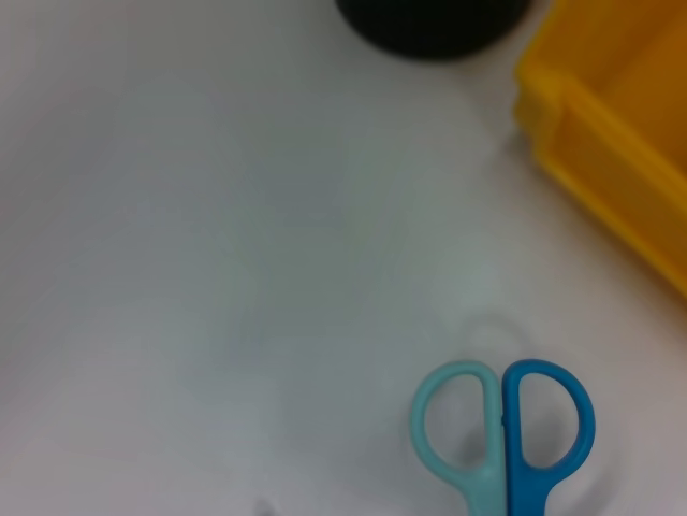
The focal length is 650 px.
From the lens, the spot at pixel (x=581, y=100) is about 17.7 cm away.
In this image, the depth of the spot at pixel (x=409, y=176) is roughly 23.5 cm.
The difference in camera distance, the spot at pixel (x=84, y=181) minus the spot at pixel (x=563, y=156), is 4.5 cm.
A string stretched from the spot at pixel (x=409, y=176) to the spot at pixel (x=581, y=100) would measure 7.3 cm.
